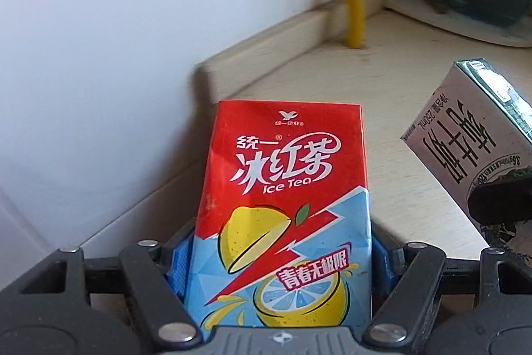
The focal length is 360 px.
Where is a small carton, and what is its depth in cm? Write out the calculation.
Pixel: (282, 241)
Endpoints: (197, 217), (369, 218)
Size in the image = sqrt((369 - 197)^2 + (218 - 217)^2) = 172 px
Actual size ≈ 5.7 cm
Depth = focal length * actual size / size in the image = 360 * 5.7 / 172 = 11.9 cm
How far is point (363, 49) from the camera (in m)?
0.413
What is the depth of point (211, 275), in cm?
10.5
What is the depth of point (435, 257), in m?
0.090
